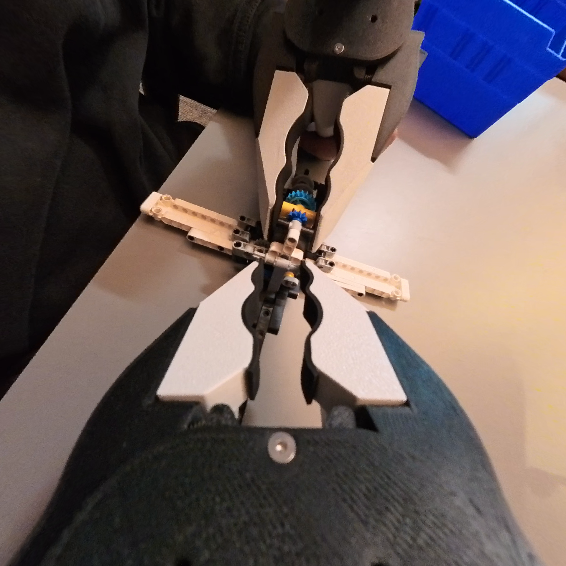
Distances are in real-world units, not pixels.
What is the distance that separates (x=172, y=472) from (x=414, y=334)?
0.704ft

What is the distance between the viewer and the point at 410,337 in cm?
20.8

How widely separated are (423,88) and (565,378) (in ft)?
1.183

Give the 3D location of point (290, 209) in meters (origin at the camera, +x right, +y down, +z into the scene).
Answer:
(0.005, -0.050, 0.159)

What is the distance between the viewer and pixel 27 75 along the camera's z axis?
4.90 inches

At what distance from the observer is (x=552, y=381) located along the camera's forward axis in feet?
0.725

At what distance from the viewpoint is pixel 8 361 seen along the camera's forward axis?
15.2 centimetres

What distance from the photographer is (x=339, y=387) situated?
0.066 metres

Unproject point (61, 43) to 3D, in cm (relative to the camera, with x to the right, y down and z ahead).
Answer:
(-12.6, -13.7, 13.5)

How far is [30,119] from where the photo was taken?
13.1 cm

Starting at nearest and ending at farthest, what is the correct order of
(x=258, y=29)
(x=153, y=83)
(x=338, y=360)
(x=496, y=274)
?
1. (x=338, y=360)
2. (x=258, y=29)
3. (x=496, y=274)
4. (x=153, y=83)

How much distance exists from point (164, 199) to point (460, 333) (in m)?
0.285

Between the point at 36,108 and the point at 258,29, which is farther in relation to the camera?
the point at 258,29

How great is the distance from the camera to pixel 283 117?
0.146 meters

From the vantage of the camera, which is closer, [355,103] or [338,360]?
[338,360]

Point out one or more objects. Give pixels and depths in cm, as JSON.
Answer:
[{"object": "blue bin", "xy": [490, 61], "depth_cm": 25.2}, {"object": "white beams", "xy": [196, 214], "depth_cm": 19.6}]

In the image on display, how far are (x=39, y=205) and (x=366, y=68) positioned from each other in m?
0.212

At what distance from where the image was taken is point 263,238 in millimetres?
187
